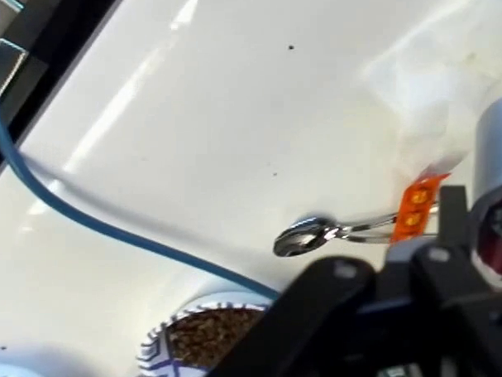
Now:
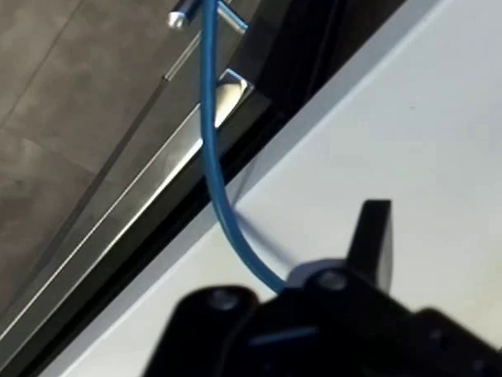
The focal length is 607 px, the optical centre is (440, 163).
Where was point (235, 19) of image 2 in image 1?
[11, 1]
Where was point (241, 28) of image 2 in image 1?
[17, 8]
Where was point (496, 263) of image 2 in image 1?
[256, 176]
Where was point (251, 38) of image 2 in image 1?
[26, 17]
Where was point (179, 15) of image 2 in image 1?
out of view
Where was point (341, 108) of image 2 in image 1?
[90, 58]
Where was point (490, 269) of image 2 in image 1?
[253, 182]
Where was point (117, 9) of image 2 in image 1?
out of view
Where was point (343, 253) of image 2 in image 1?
[126, 182]
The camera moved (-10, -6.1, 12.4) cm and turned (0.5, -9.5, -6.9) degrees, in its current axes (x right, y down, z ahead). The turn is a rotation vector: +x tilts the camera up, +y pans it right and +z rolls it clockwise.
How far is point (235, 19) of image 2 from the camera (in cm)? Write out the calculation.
Match in image 1: (11, 1)
Lens distortion: small
Corrected for the turn = (11, 1) rotated by (-0.5, 9.5, 6.9) degrees = (167, -19)
Parallax in x = 167 - 235 = -68 px
Pixels from centre = 167 - 440 = -273 px
Depth = (focal length * move right - pixels from centre * move ahead) / parallax = (607 * (-10) - (-273) * 12.4) / (-68) = (-6070 - (-3385.2)) / (-68) = -2684.8 / (-68) = 39.5 cm
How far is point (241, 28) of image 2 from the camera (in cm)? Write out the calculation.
Match in image 1: (17, 8)
Lens distortion: small
Corrected for the turn = (17, 8) rotated by (-0.5, 9.5, 6.9) degrees = (171, -12)
Parallax in x = 171 - 241 = -70 px
Pixels from centre = 171 - 440 = -269 px
Depth = (focal length * move right - pixels from centre * move ahead) / parallax = (607 * (-10) - (-269) * 12.4) / (-70) = (-6070 - (-3335.6)) / (-70) = -2734.4 / (-70) = 39.1 cm
